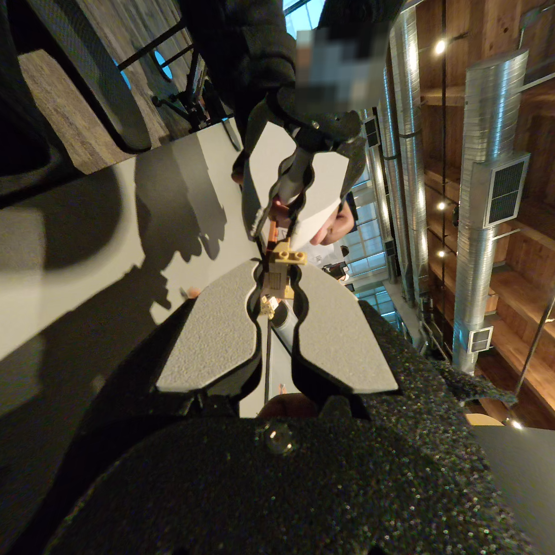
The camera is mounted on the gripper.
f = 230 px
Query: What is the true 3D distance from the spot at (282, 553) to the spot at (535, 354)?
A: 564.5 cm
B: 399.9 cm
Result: A
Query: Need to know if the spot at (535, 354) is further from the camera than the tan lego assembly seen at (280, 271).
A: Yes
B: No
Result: A
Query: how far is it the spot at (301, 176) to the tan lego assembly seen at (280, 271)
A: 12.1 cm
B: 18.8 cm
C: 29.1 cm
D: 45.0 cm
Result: A
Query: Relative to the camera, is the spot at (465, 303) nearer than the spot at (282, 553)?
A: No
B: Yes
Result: A
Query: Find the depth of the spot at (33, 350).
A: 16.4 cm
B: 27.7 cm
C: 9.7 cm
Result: C
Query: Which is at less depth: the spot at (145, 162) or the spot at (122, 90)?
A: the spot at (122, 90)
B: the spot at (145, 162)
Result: B
